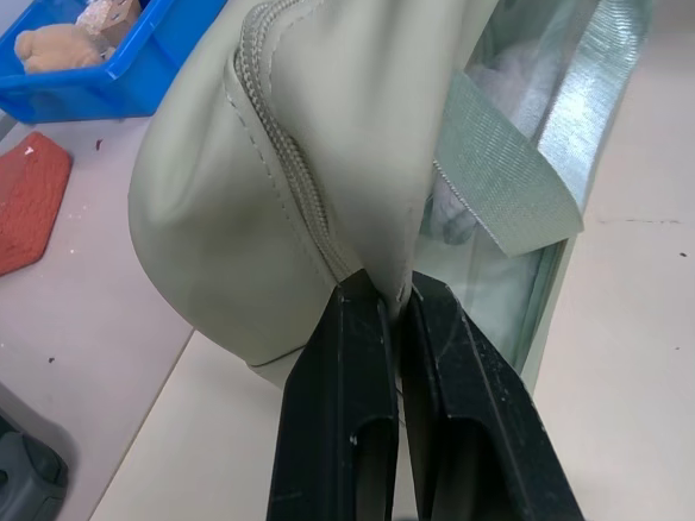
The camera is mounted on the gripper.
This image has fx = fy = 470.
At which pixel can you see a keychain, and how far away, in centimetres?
I'd need a view that shows the keychain, and this one doesn't.
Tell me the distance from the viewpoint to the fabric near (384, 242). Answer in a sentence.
The depth is 7.7 centimetres.
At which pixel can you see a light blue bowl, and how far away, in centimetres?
This photo doesn't show any light blue bowl.
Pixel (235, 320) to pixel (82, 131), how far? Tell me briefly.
About 42.9 centimetres, straight-line.
